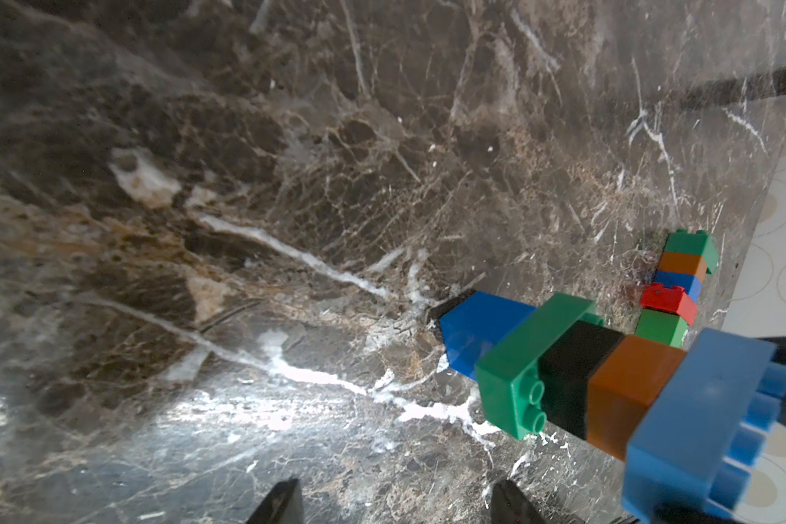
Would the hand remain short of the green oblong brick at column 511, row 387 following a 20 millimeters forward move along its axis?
yes
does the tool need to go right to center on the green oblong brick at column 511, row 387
yes
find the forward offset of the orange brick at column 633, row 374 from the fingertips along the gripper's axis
3.5 centimeters
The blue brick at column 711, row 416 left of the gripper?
no
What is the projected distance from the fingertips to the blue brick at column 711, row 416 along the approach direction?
1.3 centimeters
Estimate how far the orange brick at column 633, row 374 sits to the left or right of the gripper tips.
right by 8.4 centimeters
